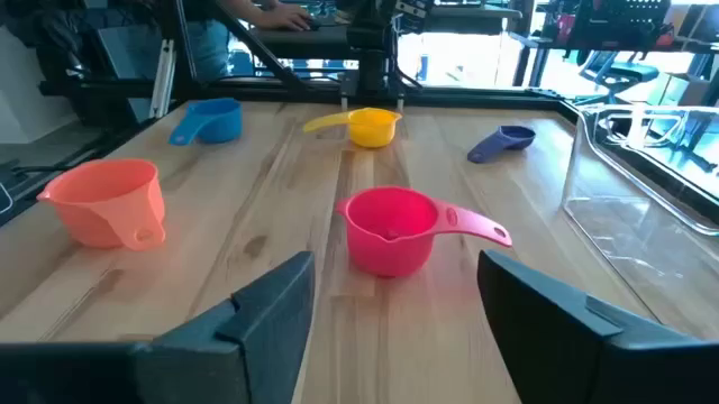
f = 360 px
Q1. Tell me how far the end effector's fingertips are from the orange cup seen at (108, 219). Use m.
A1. 0.293

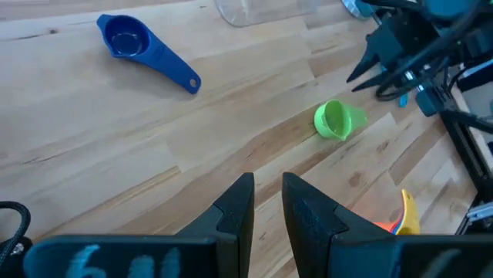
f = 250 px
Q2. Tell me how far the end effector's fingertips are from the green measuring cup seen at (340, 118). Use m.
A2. 0.373

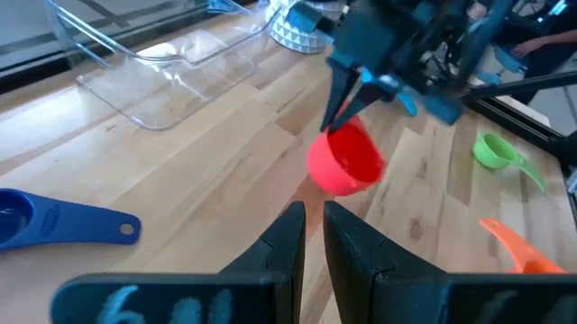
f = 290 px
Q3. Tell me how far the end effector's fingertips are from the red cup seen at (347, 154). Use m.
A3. 0.246

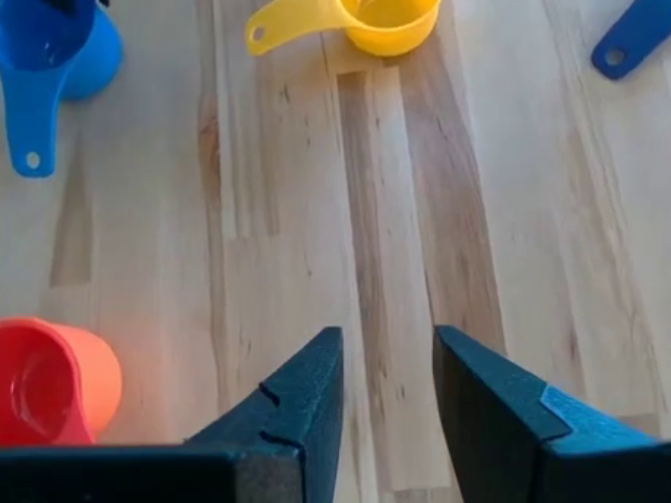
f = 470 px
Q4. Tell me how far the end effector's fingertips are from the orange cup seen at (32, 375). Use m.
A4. 0.290

